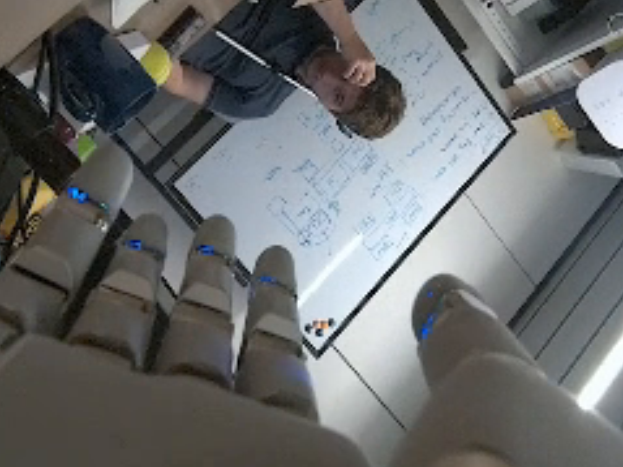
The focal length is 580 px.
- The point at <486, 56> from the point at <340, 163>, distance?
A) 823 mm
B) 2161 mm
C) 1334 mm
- A
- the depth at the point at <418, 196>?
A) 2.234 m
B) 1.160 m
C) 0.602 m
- A
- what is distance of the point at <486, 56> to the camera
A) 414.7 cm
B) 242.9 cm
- B
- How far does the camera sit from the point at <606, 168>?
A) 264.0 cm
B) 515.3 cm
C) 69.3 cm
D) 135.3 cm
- A
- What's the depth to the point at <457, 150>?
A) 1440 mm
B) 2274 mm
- B
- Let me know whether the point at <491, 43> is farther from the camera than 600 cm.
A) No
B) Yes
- A
